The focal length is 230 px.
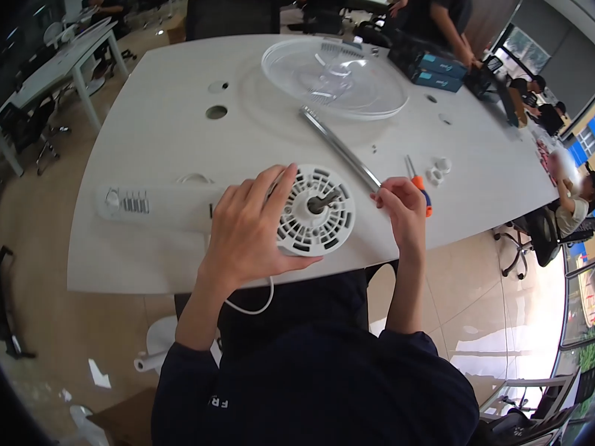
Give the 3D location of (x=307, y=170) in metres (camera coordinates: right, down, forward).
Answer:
(0.013, -0.068, 0.292)

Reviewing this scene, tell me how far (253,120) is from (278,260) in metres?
0.386

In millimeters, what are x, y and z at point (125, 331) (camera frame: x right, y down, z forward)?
(-998, 645, 929)

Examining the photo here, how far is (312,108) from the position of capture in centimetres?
54.3

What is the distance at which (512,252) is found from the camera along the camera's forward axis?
1.188 metres

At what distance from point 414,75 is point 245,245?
0.913 m

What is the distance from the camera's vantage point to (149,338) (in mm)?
792

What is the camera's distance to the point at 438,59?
0.617 m

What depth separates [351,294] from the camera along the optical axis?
0.515m

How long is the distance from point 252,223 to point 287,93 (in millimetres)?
480

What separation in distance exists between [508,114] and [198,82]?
1.406 m

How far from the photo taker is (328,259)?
43.5 centimetres

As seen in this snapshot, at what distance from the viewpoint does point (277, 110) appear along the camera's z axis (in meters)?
0.533

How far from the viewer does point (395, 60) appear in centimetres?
70.6

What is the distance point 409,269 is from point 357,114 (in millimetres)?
418

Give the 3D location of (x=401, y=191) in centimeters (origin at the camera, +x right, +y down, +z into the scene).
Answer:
(17.6, -5.2, 35.9)

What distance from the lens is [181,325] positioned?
1.045 ft
